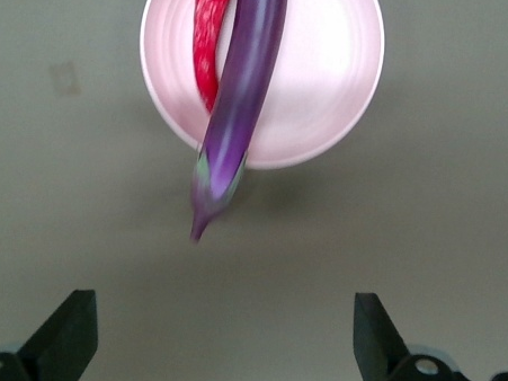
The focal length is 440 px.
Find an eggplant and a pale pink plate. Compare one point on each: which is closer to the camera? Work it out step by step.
Eggplant: pixel (259, 18), depth ≈ 32.8 cm
Pale pink plate: pixel (327, 71), depth ≈ 37.8 cm
Compare the depths: 32.8 < 37.8
Answer: eggplant
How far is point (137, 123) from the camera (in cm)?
38.7
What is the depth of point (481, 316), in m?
0.43
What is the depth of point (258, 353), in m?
0.43
